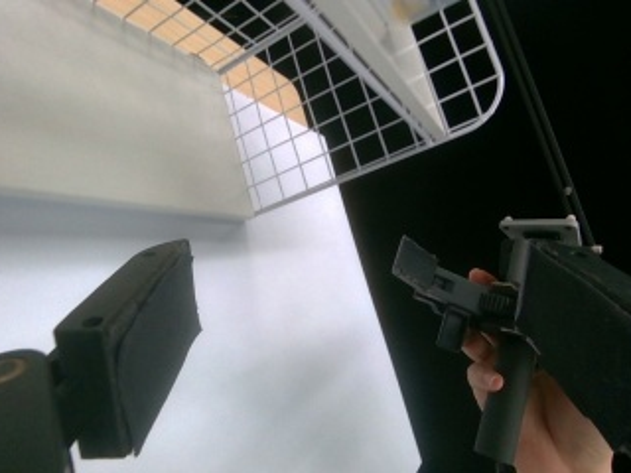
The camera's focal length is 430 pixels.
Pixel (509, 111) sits 1.188 m from the camera.
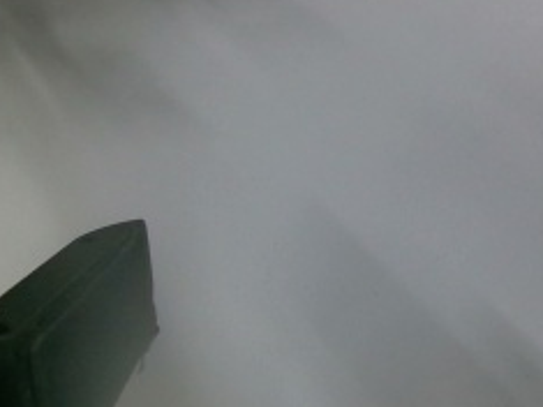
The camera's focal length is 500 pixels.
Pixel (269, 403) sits 0.136 m from the camera.
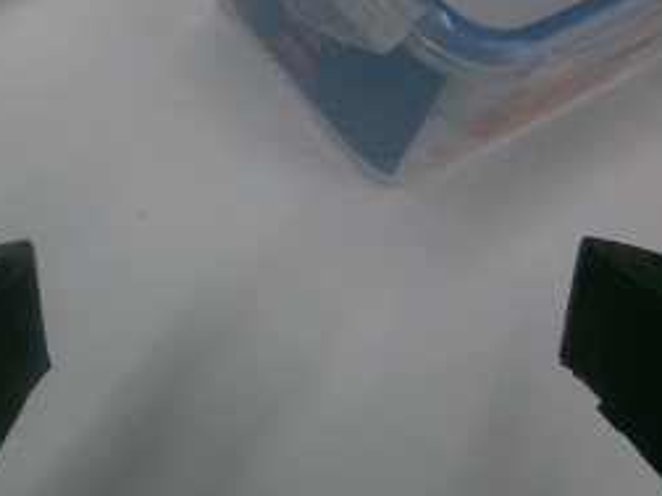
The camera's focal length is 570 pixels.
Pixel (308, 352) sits 0.154 m from the camera.
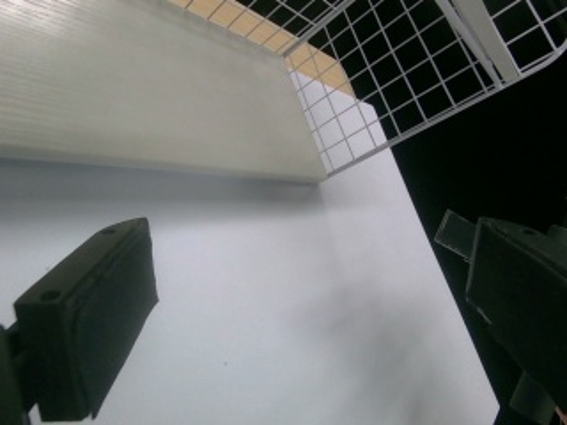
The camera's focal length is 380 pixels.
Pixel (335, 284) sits 0.364 m from the camera.
